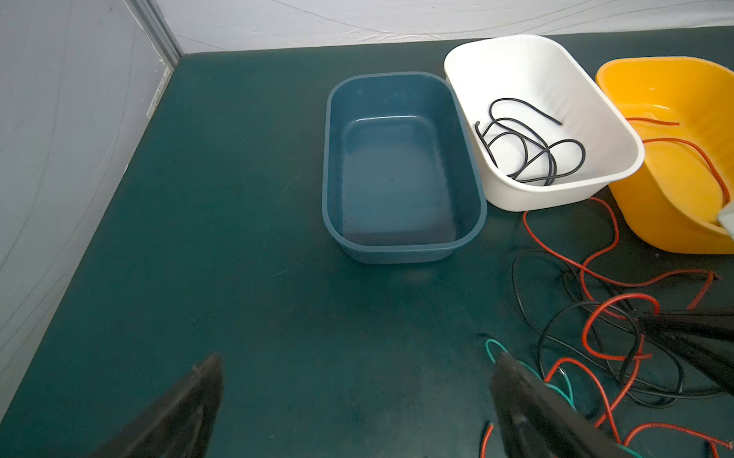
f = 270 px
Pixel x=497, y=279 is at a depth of 30.7 cm.
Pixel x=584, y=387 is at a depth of 26.4 cm.
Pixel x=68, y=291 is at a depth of 30.7 cm.
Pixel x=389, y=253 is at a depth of 25.7 cm.
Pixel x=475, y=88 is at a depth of 42.9 cm.
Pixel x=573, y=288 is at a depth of 30.2 cm.
